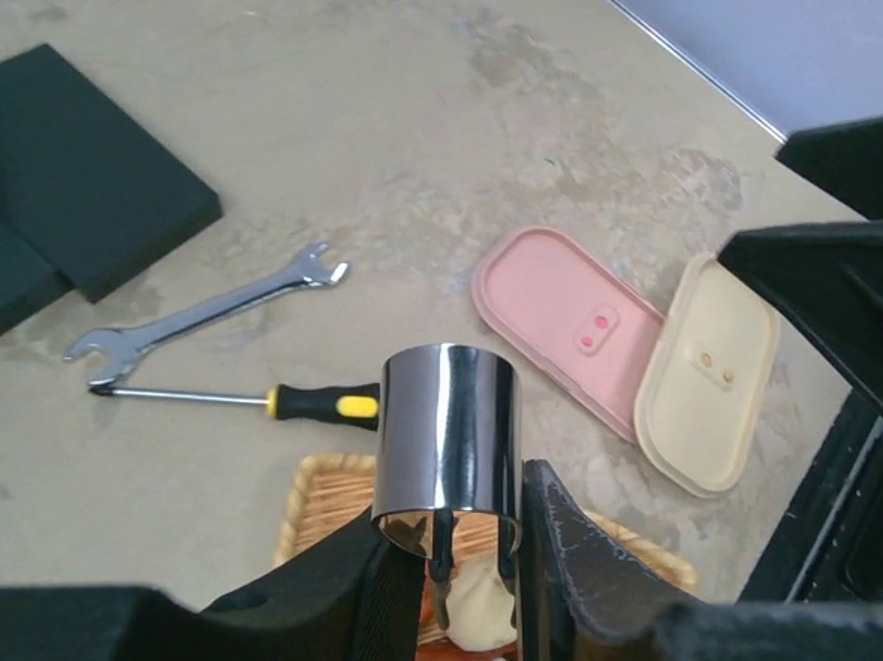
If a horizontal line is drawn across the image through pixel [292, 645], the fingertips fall above it.
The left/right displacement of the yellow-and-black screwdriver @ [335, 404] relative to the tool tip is 9.8 cm left.
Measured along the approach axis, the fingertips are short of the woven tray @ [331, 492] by 10.1 cm.
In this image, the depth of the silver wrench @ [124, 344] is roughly 37.7 cm.
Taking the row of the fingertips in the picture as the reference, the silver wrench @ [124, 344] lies above it.
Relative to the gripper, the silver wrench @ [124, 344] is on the left.
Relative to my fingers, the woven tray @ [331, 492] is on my left.
